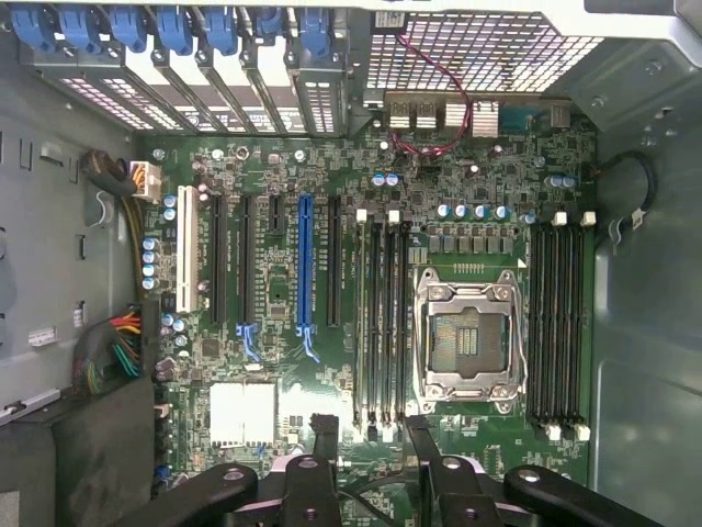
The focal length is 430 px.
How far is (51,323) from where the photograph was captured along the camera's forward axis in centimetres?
22.4

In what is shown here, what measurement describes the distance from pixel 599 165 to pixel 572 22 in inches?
6.44

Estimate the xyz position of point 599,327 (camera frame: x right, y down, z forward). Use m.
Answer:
(0.178, 0.042, 0.306)

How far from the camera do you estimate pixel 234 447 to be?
0.31m

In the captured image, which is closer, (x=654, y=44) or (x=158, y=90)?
(x=654, y=44)

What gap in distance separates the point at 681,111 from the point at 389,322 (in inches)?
8.05

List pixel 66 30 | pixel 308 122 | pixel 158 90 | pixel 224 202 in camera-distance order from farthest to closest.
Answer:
1. pixel 224 202
2. pixel 308 122
3. pixel 158 90
4. pixel 66 30

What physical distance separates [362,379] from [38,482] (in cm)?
18.9

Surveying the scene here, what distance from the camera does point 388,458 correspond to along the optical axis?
31.0 centimetres

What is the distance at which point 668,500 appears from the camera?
23.5 cm

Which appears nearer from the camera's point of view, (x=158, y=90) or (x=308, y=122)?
(x=158, y=90)

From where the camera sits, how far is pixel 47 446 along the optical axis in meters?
0.19

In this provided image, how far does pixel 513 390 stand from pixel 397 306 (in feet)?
0.34

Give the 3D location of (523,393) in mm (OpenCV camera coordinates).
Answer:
(123, 89, 304)

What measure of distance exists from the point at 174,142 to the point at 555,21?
0.815ft

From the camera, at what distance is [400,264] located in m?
0.31

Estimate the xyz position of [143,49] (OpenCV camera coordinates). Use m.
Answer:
(-0.095, -0.100, 0.195)

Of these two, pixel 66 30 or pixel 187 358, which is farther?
pixel 187 358

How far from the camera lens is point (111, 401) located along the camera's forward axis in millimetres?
237

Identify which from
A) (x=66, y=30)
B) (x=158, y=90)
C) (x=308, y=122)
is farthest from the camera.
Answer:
(x=308, y=122)

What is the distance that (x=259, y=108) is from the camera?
0.832ft

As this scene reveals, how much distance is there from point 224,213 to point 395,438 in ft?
0.66

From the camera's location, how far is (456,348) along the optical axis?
30.7 cm
